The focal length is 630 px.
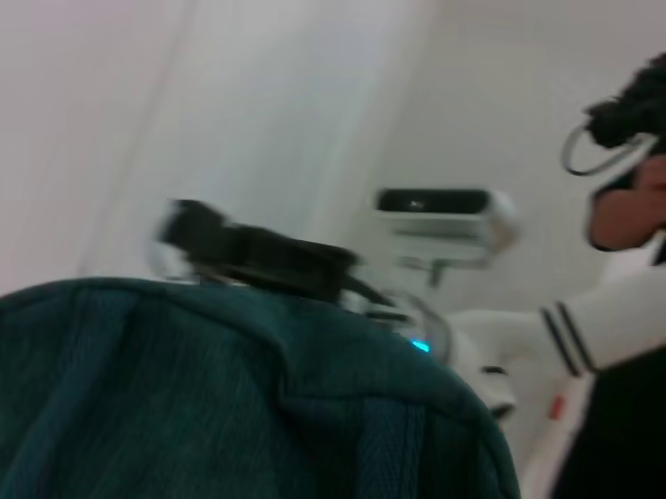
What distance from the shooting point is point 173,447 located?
0.25 m

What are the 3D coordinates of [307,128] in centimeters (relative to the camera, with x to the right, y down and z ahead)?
(-3.2, -20.6, 105.3)

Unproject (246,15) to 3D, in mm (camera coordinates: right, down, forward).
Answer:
(-93, -275, 740)

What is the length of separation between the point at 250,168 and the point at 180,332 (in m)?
0.67

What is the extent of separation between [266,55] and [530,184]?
2.685ft

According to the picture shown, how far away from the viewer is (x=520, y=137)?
1.45m

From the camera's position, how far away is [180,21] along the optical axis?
0.63 meters

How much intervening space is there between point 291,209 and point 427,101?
552 millimetres

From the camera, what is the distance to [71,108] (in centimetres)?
54.5

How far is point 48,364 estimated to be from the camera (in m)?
0.27

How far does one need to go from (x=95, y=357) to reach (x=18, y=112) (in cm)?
31.4

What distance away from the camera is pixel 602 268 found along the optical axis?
4.551ft

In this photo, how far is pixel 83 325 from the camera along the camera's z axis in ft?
0.88

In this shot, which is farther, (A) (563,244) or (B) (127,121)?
(A) (563,244)

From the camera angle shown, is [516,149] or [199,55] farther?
[516,149]

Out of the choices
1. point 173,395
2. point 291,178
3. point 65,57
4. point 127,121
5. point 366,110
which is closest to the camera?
point 173,395

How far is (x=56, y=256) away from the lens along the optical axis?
0.61 metres

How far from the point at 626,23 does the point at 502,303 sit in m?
0.69

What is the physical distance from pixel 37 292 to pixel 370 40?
3.246 feet

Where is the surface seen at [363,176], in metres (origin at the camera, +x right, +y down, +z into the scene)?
(0.086, -0.177, 1.471)

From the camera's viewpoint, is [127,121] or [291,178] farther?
[291,178]

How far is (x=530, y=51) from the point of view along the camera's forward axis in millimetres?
1460

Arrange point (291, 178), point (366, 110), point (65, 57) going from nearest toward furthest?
1. point (65, 57)
2. point (291, 178)
3. point (366, 110)
